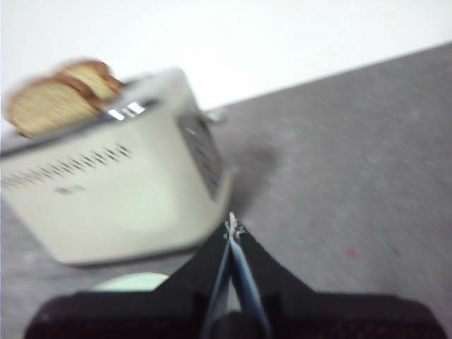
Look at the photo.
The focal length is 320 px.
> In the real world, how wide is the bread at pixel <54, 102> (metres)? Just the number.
0.049
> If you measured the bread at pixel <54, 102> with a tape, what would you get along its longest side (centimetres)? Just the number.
9.3
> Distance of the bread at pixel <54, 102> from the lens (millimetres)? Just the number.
318
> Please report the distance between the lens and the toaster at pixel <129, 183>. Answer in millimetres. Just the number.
324
